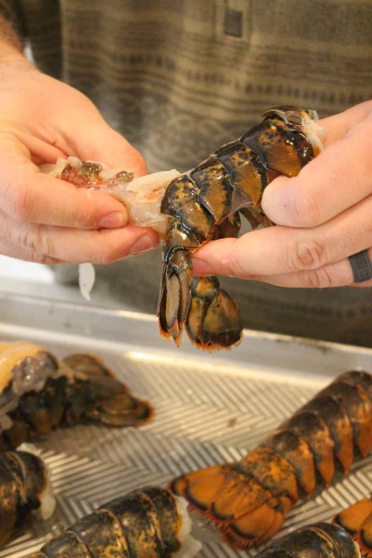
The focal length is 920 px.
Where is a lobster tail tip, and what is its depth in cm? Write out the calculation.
Location: (212, 316)
Opposite edges: (202, 277), (221, 348)
Size in pixels = √((221 - 202)² + (348 - 277)²) = 73 px
Actual size ≈ 3.8 cm
Depth = focal length · actual size / size in pixels = 920 · 3.8 / 73 = 47.9 cm
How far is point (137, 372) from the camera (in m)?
0.59
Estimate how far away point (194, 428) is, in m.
0.55
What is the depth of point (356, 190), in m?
0.39
